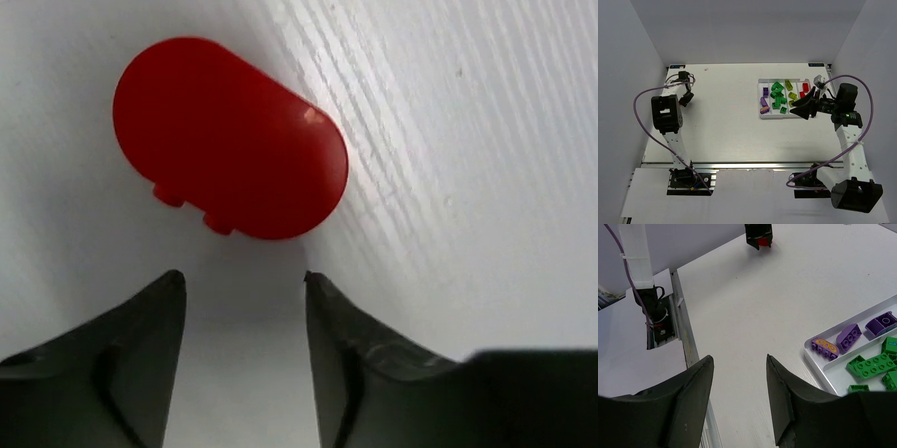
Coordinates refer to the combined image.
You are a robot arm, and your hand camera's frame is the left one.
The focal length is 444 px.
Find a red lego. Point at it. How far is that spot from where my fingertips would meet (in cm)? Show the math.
Where the fingertips would meet: at (243, 281), depth ≈ 14.9 cm
Red lego: at (228, 171), depth ≈ 13.1 cm
Forward = object depth − fingertip depth = 13.1 − 14.9 = -1.8 cm
Right of the fingertips ≈ -0.4 cm
Down from the fingertips ≈ -3.4 cm
Straight-line distance = √(forward² + right² + down²) = √((-1.8)² + (-0.4)² + (-3.4)²) = 3.9 cm
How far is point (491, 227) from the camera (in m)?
0.154
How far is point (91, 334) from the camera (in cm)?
9.0
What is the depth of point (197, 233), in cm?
15.1
